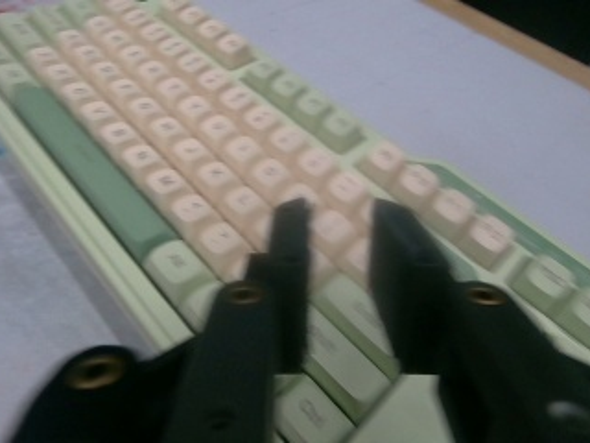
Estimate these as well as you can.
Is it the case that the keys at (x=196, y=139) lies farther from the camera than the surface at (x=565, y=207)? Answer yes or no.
no

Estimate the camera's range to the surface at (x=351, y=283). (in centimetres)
14.9 centimetres or so.

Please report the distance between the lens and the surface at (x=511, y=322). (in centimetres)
Estimated at 6.4 centimetres.

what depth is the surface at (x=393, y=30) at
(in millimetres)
Its depth is about 348 millimetres.

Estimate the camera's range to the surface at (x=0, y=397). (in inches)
About 5.5 inches from the camera.

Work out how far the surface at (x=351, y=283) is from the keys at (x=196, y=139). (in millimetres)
roughly 103 millimetres

